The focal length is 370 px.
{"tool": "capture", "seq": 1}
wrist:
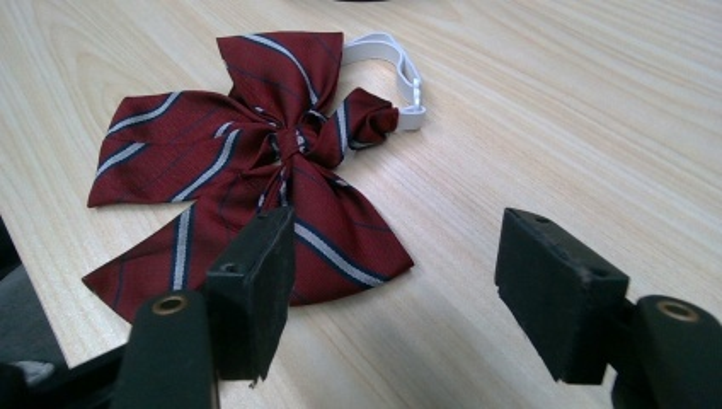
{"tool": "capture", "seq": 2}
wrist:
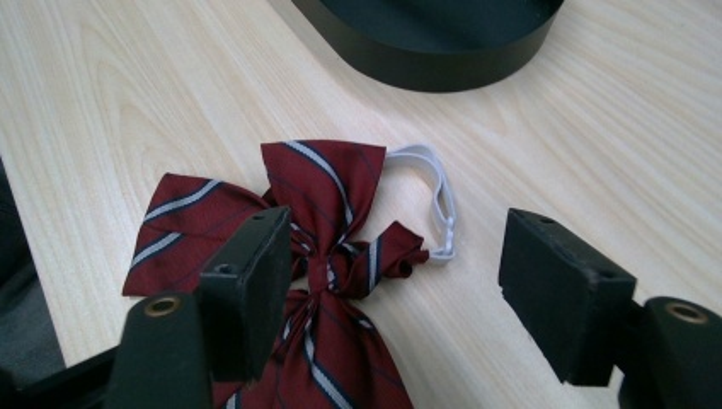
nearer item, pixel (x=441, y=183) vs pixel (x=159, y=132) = Pixel (x=441, y=183).
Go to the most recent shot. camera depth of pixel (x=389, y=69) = 209 millimeters.
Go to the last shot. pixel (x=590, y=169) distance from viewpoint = 195 millimeters.
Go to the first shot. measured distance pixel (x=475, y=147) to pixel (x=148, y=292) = 144 millimeters.
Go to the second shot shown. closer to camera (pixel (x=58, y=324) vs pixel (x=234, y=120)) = Pixel (x=58, y=324).
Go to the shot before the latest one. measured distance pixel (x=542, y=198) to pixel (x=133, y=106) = 194 millimeters.
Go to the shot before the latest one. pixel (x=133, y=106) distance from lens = 182 millimeters.
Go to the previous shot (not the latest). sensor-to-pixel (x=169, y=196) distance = 159 millimeters.
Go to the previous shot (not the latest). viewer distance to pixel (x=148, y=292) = 136 millimeters.
